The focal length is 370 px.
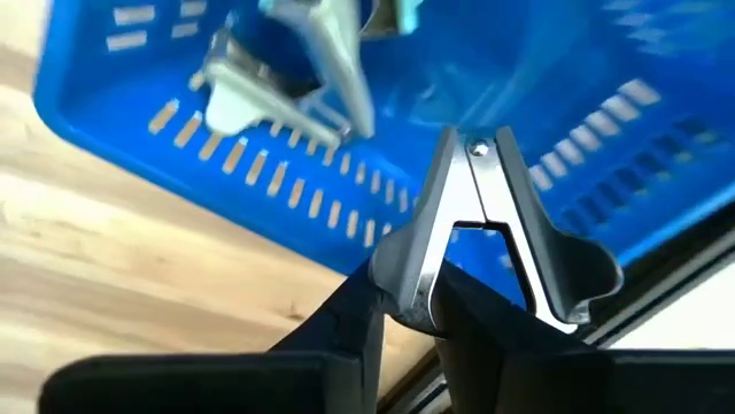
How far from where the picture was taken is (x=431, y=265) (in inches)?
3.53

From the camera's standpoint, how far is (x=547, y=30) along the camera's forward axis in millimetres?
125

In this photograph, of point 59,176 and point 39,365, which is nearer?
point 59,176

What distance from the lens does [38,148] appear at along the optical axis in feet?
0.49

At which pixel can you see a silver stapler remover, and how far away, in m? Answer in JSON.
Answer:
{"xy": [471, 219], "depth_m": 0.094}

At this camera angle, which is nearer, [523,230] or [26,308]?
[523,230]

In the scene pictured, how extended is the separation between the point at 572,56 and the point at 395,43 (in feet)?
0.20

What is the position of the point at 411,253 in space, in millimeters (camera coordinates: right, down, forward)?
(9, 11, 91)

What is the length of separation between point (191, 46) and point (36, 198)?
0.12 metres

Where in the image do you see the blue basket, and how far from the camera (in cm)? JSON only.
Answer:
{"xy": [137, 127], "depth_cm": 9.3}

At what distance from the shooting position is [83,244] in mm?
182

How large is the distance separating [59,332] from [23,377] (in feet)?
0.23

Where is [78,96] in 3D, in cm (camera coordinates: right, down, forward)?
(-6.7, -2.5, 8.3)

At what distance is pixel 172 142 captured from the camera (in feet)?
0.32

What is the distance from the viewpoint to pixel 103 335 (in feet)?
0.75

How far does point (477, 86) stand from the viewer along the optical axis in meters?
0.14

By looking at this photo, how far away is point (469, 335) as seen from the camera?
7.2 cm

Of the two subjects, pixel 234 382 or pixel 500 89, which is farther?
pixel 500 89

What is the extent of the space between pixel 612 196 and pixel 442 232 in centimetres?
7.4
